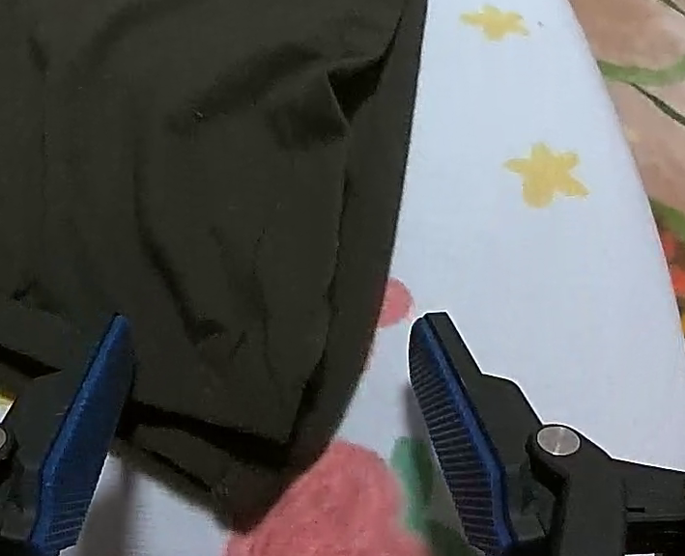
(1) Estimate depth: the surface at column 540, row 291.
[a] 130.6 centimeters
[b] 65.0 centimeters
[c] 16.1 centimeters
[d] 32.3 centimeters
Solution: [c] 16.1 centimeters
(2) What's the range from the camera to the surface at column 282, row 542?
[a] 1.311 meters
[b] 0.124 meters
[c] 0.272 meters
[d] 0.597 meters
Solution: [b] 0.124 meters
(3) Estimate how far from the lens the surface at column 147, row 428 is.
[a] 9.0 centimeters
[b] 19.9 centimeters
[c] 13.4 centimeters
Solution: [c] 13.4 centimeters
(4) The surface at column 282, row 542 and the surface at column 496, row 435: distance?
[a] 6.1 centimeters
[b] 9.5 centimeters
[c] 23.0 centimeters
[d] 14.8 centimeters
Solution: [a] 6.1 centimeters
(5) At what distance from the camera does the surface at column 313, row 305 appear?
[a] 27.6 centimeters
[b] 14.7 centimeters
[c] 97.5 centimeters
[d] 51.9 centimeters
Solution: [b] 14.7 centimeters
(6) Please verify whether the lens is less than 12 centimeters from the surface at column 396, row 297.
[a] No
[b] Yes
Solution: [a] No
